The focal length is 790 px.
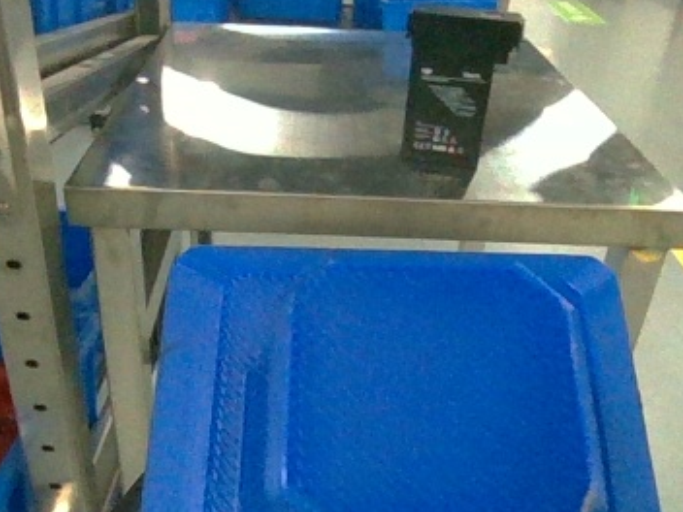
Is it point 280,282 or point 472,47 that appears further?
point 472,47

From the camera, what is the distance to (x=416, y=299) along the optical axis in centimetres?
7.2

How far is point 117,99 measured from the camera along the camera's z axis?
0.884m

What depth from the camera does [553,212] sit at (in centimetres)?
69.2

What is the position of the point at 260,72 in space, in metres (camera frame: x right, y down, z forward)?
(-0.102, -0.231, 1.001)

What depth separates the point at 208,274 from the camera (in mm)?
72

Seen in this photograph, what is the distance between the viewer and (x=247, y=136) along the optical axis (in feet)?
2.627

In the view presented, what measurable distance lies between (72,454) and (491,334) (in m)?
0.715

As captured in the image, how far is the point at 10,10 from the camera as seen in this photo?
1.732 ft

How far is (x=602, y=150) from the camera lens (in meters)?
0.816

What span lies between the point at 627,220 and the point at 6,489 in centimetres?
62.1

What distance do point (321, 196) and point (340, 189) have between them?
2.5 centimetres

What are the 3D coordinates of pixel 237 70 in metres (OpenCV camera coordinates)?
(-0.132, -0.234, 1.003)

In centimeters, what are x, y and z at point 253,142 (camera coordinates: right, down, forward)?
(-8.8, -11.2, 78.4)

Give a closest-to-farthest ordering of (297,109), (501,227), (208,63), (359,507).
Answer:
(359,507), (501,227), (297,109), (208,63)

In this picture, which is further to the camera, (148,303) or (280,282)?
(148,303)

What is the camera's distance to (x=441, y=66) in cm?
71.2

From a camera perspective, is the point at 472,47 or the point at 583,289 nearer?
the point at 583,289

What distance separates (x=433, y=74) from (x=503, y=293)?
0.667 meters

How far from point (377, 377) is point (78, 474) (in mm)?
732

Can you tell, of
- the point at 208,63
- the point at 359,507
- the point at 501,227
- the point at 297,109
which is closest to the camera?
the point at 359,507

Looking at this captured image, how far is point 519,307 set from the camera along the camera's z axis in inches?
2.85
